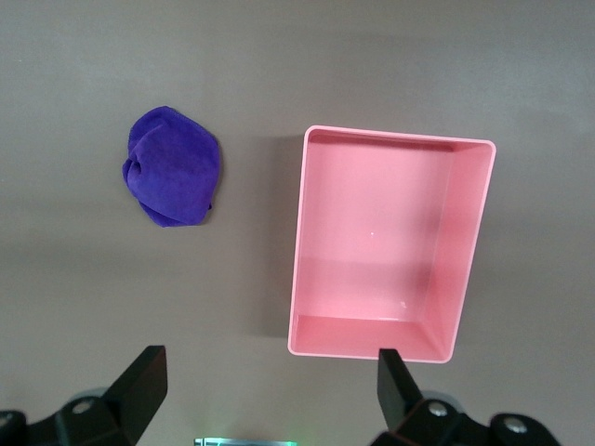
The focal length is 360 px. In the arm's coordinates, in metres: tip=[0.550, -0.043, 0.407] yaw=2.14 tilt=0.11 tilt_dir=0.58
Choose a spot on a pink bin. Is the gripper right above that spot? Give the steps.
Pink bin: pixel (391, 202)
Going straight down, the gripper lands at: (289, 202)
Offset right in the image ~ 0.161 m
Offset up in the image ~ 0.001 m
Image right, in the arm's axes = (cos(yaw), sin(yaw)) = (cos(2.14), sin(2.14)) = (-0.539, 0.842)
Image up, in the arm's axes = (-sin(yaw), cos(yaw)) = (-0.842, -0.539)
Move = offset right * image right + offset up * image up = 0.161 * (-0.539, 0.842) + 0.001 * (-0.842, -0.539) = (-0.088, 0.135) m
Target = tip + move = (0.550, -0.043) + (-0.088, 0.135) = (0.462, 0.092) m
Length of the move = sqrt((-0.088)**2 + 0.135**2) = 0.161 m
Lined up (within 0.02 m)? 0.161 >= 0.02, so no
